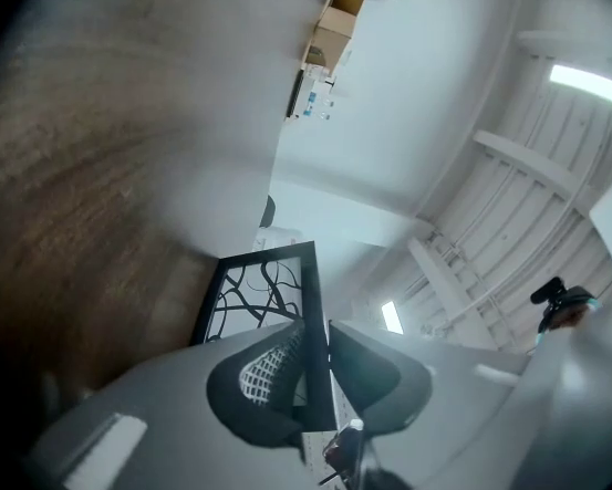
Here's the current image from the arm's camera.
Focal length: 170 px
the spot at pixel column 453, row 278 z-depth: 1.376 m
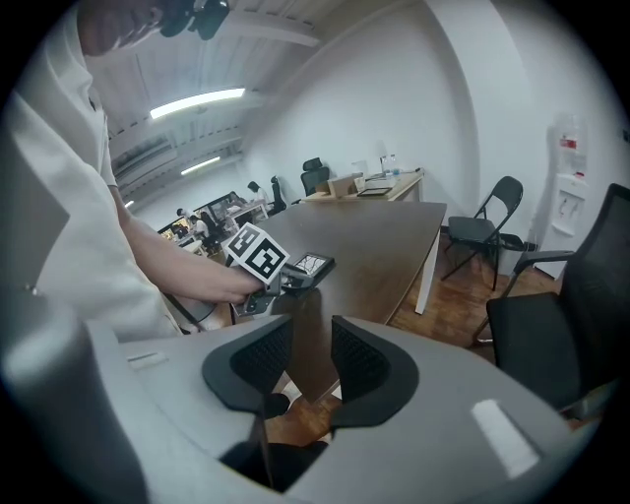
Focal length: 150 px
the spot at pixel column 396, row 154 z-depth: 1.236 m
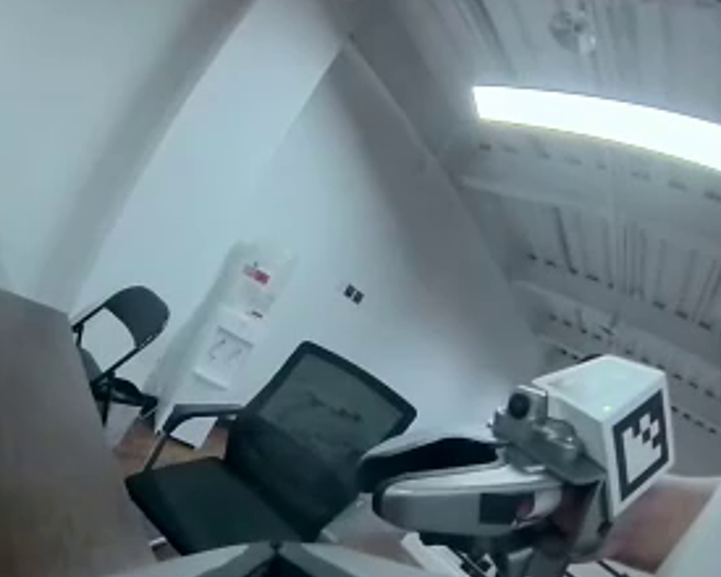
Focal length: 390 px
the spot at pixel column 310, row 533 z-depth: 0.991 m
